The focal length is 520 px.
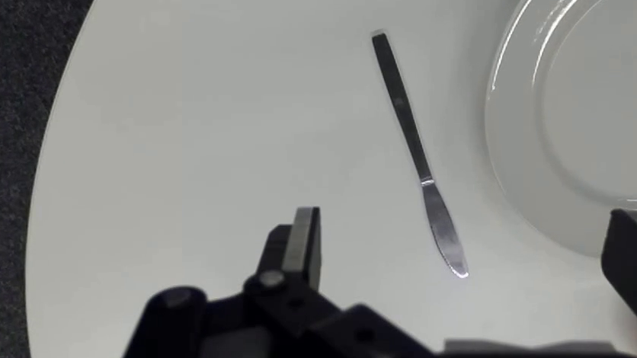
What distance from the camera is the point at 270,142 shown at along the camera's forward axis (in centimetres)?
37.4

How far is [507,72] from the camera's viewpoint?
0.34 m

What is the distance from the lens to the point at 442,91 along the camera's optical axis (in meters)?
0.35

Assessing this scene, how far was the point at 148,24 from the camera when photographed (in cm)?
34.7

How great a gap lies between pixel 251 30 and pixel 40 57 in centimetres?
90.5

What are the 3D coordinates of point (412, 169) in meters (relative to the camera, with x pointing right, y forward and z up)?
(0.069, 0.377, 0.007)

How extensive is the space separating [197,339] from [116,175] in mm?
315

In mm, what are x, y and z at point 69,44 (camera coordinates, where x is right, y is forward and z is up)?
(-491, 1067, 268)

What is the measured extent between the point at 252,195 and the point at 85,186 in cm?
12.0

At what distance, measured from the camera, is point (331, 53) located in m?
0.35

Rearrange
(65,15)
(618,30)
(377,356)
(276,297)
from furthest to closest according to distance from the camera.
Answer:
1. (65,15)
2. (618,30)
3. (276,297)
4. (377,356)

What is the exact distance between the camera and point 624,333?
0.42 meters

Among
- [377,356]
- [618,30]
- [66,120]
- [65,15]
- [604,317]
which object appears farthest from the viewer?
[65,15]

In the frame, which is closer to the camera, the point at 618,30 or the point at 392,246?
the point at 618,30

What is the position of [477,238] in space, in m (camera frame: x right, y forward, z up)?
(0.123, 0.396, -0.046)

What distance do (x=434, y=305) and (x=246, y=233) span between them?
0.529ft

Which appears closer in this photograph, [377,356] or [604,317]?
[377,356]

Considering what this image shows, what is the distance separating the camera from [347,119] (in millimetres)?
365

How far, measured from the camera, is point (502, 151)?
0.35m

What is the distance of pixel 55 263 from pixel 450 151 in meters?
0.31

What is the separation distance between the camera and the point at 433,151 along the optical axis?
37.1 centimetres

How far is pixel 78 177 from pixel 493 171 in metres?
0.29

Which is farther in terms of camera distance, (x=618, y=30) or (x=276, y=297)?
(x=618, y=30)
